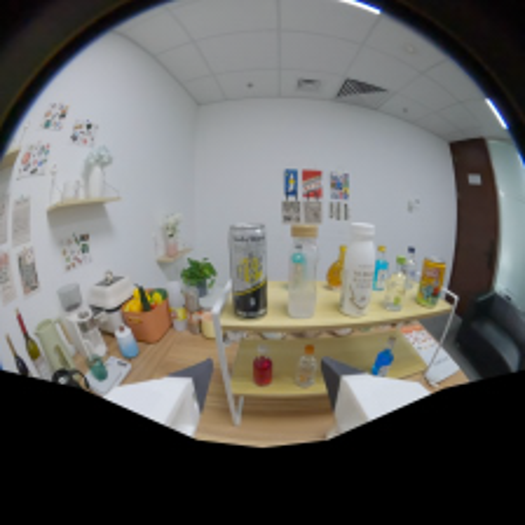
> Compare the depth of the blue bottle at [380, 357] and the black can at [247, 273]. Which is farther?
the blue bottle
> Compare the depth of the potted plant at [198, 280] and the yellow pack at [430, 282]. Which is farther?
the potted plant
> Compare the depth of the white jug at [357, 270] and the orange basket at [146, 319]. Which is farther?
the orange basket
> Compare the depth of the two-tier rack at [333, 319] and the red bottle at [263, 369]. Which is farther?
the red bottle
